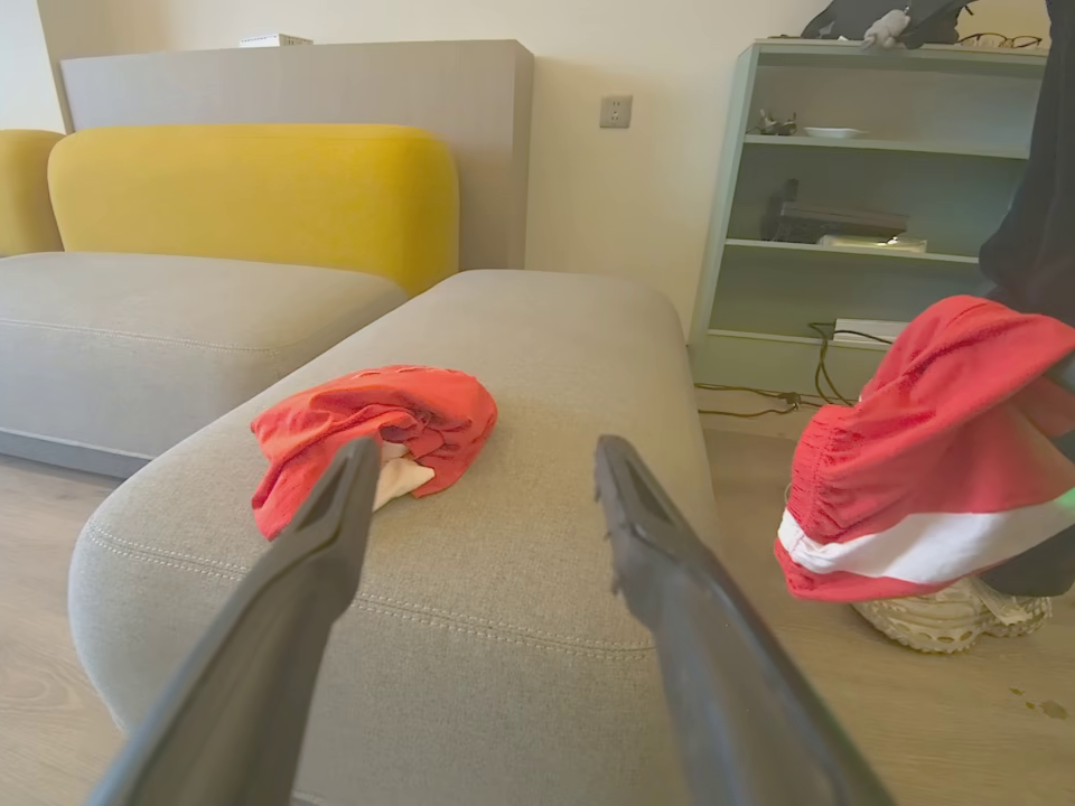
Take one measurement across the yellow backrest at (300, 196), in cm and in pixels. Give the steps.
Actual size ≈ 114.4 cm
Edge pixels: (50, 164), (457, 216)
Size in pixels = √((457 − 50)² + (216 − 164)²) = 410 px
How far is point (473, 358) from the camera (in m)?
0.75
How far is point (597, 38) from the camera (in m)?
1.60
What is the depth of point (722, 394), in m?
1.61
